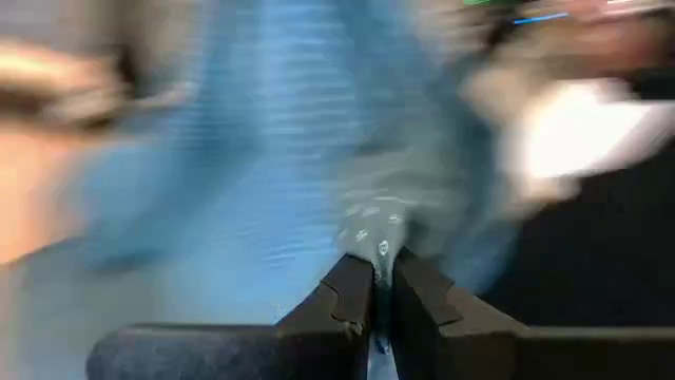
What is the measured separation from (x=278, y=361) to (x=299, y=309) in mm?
27

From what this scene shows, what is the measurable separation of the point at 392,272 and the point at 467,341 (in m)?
0.037

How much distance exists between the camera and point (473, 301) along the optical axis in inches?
2.57

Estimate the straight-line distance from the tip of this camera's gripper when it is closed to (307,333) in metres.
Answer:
0.075

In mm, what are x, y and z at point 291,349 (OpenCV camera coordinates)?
(-5, 16, 36)

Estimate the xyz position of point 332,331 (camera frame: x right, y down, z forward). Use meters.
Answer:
(-0.001, 0.015, 0.036)

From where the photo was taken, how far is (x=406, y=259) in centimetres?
8.6

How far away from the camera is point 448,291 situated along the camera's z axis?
0.227 ft

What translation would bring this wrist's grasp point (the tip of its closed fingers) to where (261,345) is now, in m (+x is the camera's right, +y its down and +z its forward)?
(-0.018, -0.003, -0.074)

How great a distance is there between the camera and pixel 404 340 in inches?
2.96

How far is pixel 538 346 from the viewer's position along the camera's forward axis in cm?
3.5

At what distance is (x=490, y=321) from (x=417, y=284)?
1.8cm

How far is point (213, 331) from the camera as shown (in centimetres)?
3.5

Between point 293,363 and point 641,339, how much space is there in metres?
0.036

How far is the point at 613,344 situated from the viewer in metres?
0.035

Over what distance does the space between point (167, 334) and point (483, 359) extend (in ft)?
0.120

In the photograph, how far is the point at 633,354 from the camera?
0.115ft

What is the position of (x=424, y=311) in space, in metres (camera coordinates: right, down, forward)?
(0.015, 0.022, 0.062)

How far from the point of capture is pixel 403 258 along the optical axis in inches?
3.42
